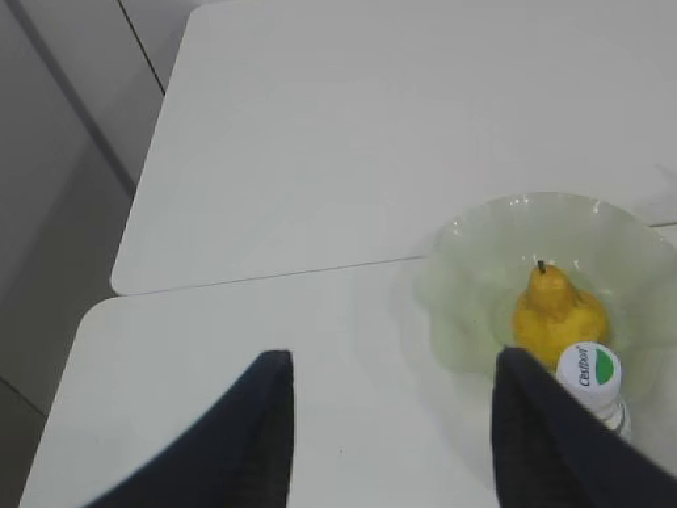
I need to move sideways to line up with the bottle, and the move is 0.104 m to the right.
Moving straight along its axis, the tool tip reaches the level of the bottle after 0.188 m.
